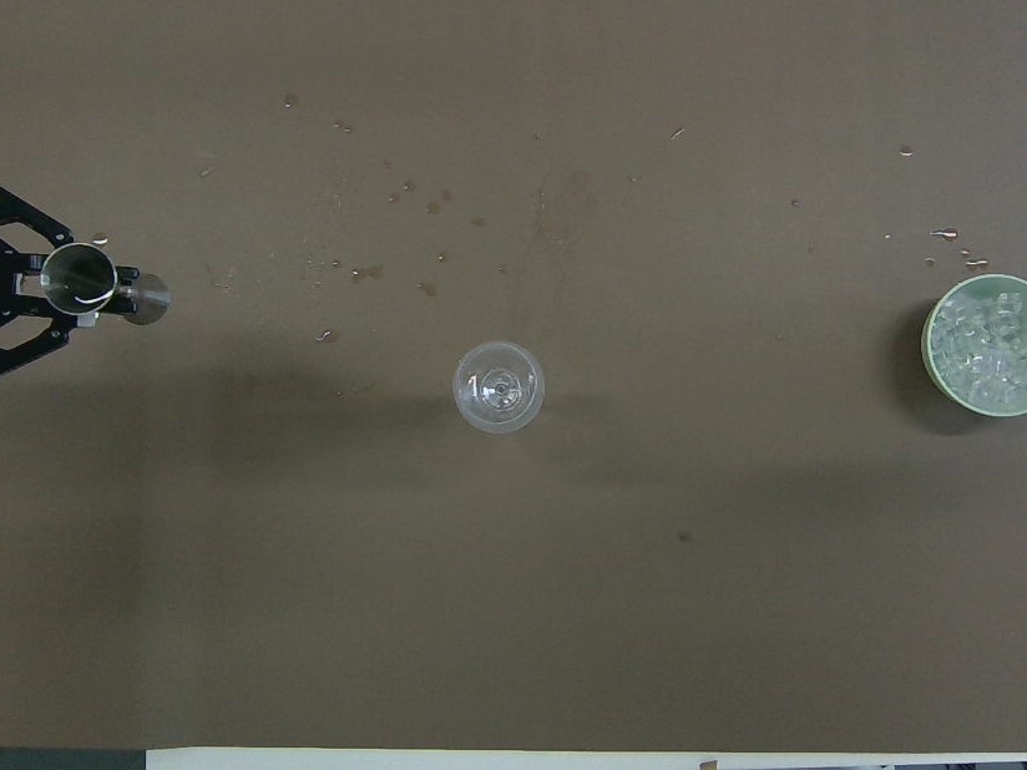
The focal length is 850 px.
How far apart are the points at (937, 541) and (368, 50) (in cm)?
75.6
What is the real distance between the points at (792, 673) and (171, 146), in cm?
80.8
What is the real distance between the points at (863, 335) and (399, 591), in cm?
52.2
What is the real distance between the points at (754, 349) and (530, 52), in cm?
38.2
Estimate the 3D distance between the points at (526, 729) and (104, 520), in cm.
45.7
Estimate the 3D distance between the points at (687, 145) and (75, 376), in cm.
65.8
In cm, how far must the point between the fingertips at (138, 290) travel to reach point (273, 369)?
24.0
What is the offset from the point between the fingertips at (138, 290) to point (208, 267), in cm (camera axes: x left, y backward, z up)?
3.7, -23.8, 3.3
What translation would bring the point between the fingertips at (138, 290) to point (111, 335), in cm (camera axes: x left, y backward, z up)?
12.9, -22.5, -3.7
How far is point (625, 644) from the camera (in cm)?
81.9
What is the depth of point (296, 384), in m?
0.851
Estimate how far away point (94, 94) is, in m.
0.884
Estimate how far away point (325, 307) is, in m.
0.858
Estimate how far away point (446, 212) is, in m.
0.874
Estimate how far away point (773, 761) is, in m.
0.816
